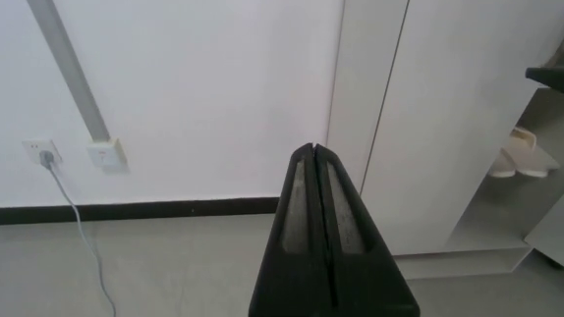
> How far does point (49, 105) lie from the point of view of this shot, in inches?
25.4in
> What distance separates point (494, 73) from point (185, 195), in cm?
70.2cm
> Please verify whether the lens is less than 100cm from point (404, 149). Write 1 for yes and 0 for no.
1
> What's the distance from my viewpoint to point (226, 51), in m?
0.613m
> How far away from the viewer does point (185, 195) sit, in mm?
826mm
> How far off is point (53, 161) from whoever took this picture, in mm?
726mm
